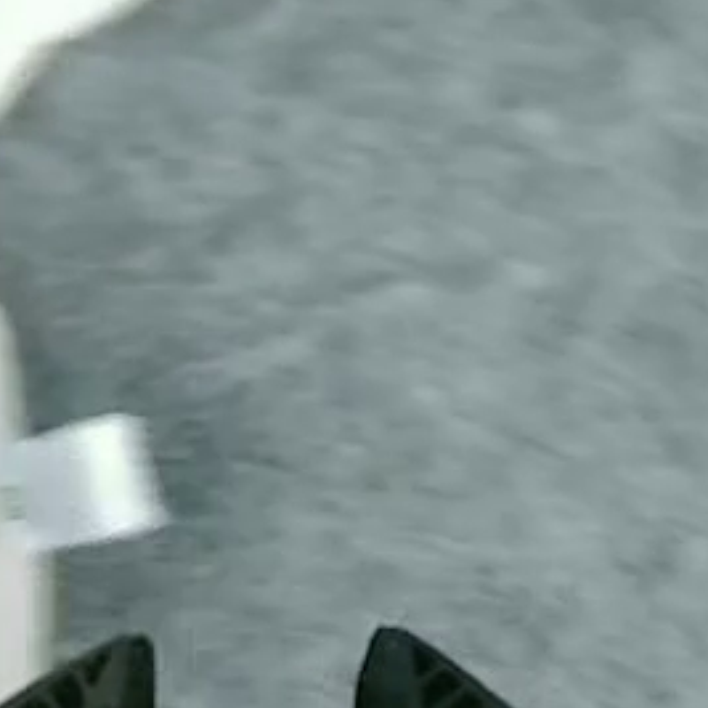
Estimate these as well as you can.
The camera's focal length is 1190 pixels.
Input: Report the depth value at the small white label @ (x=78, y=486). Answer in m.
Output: 0.157
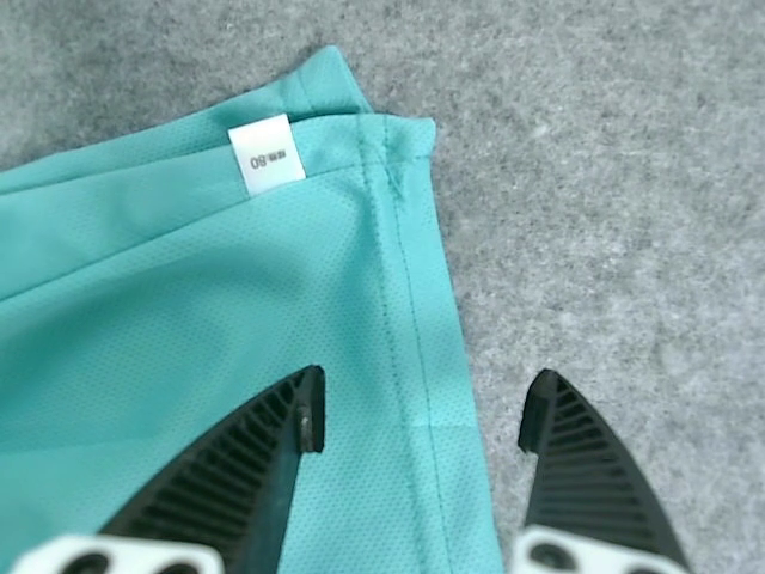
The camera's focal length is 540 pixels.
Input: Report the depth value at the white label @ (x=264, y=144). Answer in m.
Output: 0.155
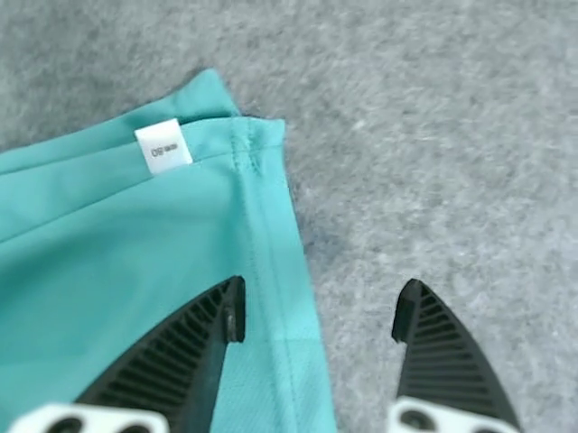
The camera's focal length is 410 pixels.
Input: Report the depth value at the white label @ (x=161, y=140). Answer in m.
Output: 0.159
